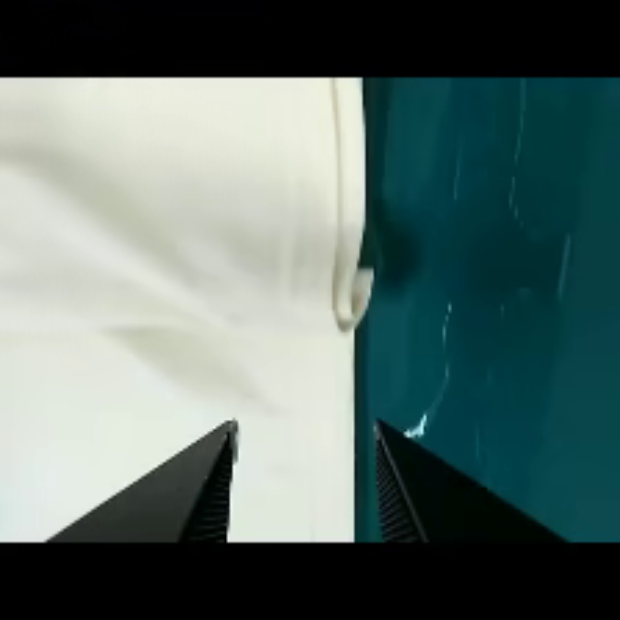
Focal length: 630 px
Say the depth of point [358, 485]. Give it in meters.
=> I'd say 0.276 meters.
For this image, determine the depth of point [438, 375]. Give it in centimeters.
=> That's 24.3 centimeters.
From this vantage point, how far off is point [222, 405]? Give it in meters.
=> It's roughly 0.277 meters from the lens.
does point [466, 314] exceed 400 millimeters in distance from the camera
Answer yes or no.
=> no
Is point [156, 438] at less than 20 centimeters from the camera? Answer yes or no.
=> no
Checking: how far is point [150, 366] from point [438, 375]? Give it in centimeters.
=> Roughly 12.2 centimeters in a straight line.
